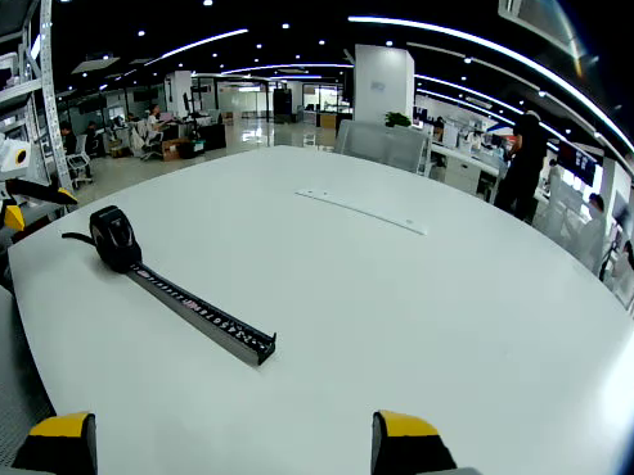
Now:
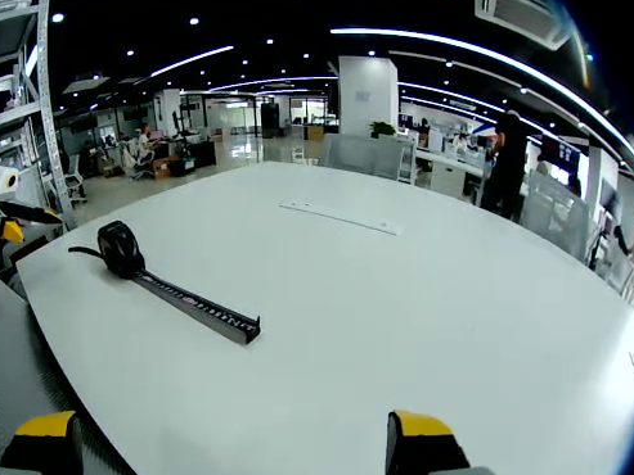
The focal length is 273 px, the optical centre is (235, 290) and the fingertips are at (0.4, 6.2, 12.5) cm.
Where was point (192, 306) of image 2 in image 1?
[193, 311]
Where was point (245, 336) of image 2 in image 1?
[257, 356]
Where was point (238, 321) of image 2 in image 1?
[249, 336]
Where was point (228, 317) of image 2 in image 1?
[236, 330]
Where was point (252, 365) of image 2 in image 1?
[265, 392]
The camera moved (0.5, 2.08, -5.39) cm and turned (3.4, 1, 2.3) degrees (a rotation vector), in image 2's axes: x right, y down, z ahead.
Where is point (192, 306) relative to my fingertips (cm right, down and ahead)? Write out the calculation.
Same point in image 1: (193, 311)
Lens distortion: small
Without the rotation = (193, 311) rotated by (-3.4, -1, -2.3) degrees = (189, 329)
Shift in y = 329 - 306 = 23 px
Pixels from centre = 329 - 290 = 39 px
Depth = (focal length * move down - pixels from centre * move ahead) / shift = (273 * 2.08 - 39 * (-5.39)) / 23 = (567.84 - (-210.21)) / 23 = 778.05 / 23 = 33.8 cm
Right of the camera = (x - centre x) * depth / focal length = (192 - 235) * 33.8 / 273 = -5.3 cm
Down from the camera = (y - centre y) * depth / focal length = (306 - 290) * 33.8 / 273 = 2.0 cm
From the fingertips = (right, down, depth) - fingertips = (-5.3, 2.0, 33.8) - (0.4, 6.2, 12.5) = (-5.7, -4.2, 21.3) cm
Between the fingers? no
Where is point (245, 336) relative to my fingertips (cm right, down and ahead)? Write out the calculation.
Same point in image 1: (257, 356)
Lens distortion: small
Without the rotation = (257, 356) rotated by (-3.4, -1, -2.3) degrees = (256, 372)
Shift in y = 372 - 336 = 36 px
Pixels from centre = 372 - 290 = 82 px
Depth = (focal length * move down - pixels from centre * move ahead) / shift = (273 * 2.08 - 82 * (-5.39)) / 36 = (567.84 - (-441.98)) / 36 = 1009.82 / 36 = 28.1 cm
Right of the camera = (x - centre x) * depth / focal length = (245 - 235) * 28.1 / 273 = 1.0 cm
Down from the camera = (y - centre y) * depth / focal length = (336 - 290) * 28.1 / 273 = 4.7 cm
From the fingertips = (right, down, depth) - fingertips = (1.0, 4.7, 28.1) - (0.4, 6.2, 12.5) = (0.6, -1.5, 15.6) cm
Between the fingers? no
